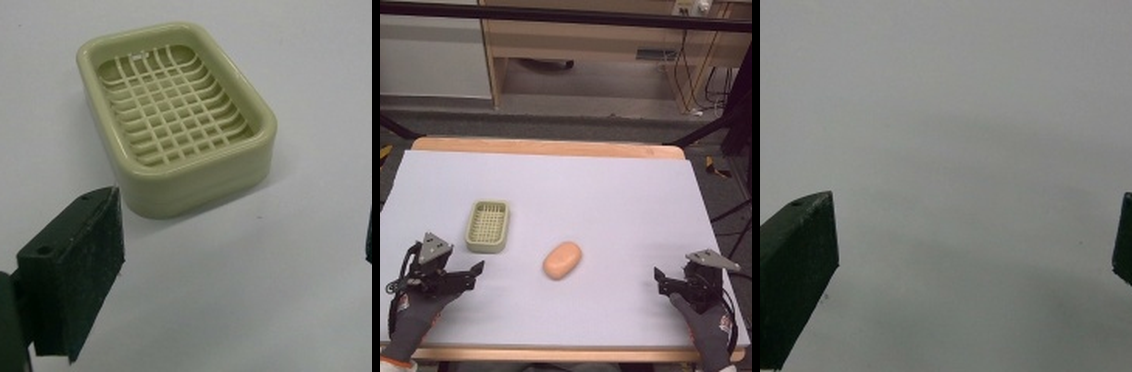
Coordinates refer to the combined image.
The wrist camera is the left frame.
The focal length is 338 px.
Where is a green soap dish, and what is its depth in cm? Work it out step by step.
Position in the image: (172, 112)
Opposite edges: (102, 138), (251, 84)
Size in pixels = sqrt((251 - 102)^2 + (138 - 84)^2) = 158 px
Actual size ≈ 8.6 cm
Depth = focal length * actual size / size in pixels = 338 * 8.6 / 158 = 18.4 cm
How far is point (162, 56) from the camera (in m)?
0.23
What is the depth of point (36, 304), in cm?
6.5
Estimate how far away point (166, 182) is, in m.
0.15
